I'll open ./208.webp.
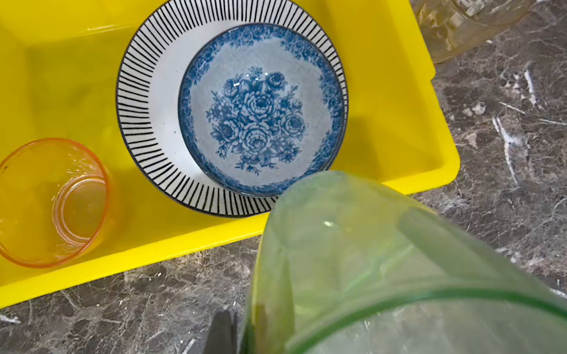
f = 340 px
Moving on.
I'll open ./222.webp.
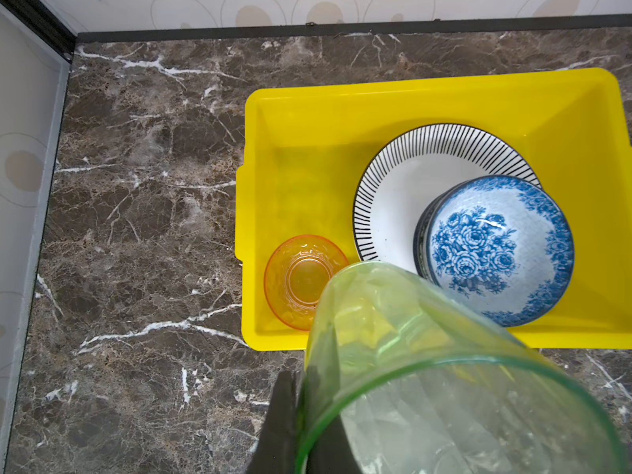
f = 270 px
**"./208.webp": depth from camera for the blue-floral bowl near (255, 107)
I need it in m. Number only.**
0.281

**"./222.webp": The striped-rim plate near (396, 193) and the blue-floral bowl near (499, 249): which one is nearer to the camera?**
blue-floral bowl

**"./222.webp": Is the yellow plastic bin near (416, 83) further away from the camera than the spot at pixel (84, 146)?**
no

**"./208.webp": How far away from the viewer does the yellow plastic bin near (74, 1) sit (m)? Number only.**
0.282

